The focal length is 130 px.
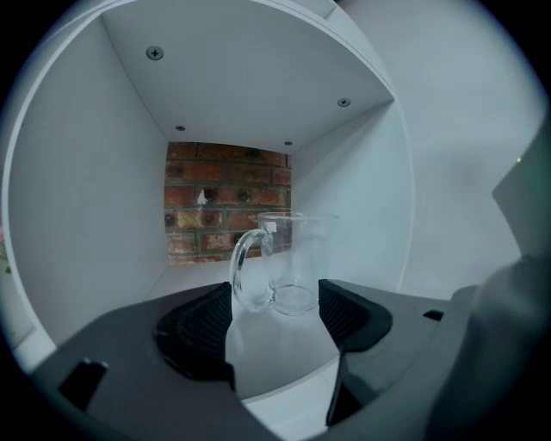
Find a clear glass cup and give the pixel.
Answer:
(287, 257)

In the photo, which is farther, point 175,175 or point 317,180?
point 175,175

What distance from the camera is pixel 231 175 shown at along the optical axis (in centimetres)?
31.0

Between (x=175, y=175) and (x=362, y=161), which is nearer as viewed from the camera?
(x=362, y=161)

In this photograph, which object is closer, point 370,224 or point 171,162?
point 370,224

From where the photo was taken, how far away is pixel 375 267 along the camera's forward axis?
0.414ft

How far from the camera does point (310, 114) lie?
0.464ft

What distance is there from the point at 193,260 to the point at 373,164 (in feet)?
1.308

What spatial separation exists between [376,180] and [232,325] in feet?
0.698

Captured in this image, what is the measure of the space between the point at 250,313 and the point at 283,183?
0.331 meters

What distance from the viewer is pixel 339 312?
0.060 meters

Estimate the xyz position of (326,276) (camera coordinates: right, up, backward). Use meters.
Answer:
(0.082, -0.094, -0.196)

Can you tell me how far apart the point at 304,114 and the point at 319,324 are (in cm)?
24.1

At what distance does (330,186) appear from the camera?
7.40 inches

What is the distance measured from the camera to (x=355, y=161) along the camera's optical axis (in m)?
0.144

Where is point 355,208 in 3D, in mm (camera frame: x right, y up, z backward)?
(100, 14, -152)

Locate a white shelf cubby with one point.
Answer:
(86, 215)

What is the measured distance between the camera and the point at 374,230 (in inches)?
5.09

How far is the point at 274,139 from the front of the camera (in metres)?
0.212
